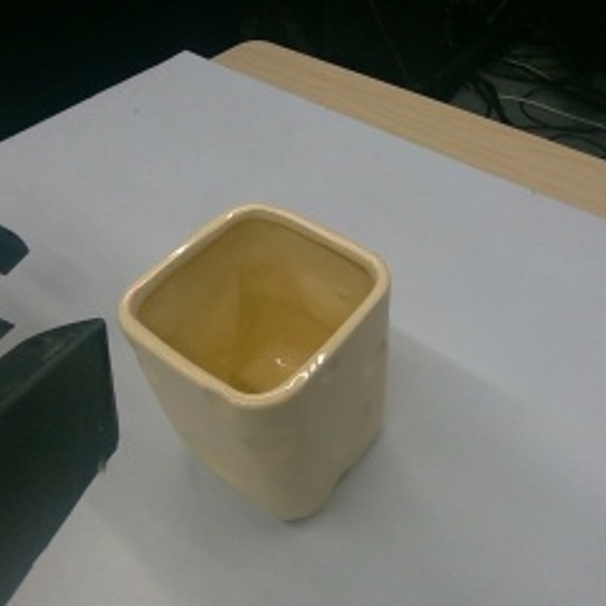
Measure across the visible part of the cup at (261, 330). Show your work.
Real span ≈ 12.0 cm
Opposite edges: (180, 249), (371, 440)
Apparent span = √((371 − 180)² + (440 − 249)²) = 270 px
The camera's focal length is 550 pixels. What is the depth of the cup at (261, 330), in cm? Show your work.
Distance = focal length × real span / apparent span = 550 × 12.0 / 270 = 24.4 cm
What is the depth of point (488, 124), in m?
0.495
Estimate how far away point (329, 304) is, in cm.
24.5
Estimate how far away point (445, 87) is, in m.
1.662
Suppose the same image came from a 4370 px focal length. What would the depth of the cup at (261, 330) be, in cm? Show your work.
Distance = focal length × real span / apparent span = 4370 × 12.0 / 270 = 194.2 cm
